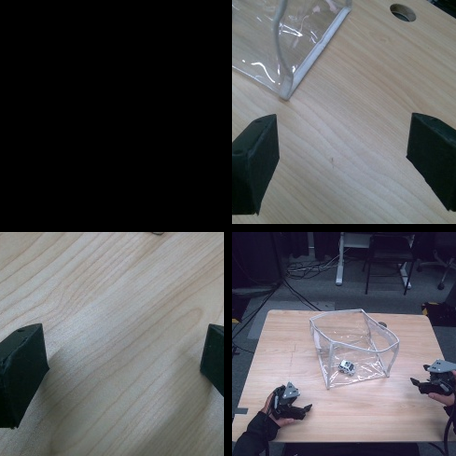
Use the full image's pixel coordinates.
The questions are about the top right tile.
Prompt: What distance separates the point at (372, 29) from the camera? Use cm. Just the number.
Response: 31.2

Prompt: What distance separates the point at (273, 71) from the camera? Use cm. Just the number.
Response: 22.3

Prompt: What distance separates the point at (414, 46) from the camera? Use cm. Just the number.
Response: 31.7

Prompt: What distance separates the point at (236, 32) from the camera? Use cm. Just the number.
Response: 23.6

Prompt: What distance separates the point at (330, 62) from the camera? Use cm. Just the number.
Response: 25.4

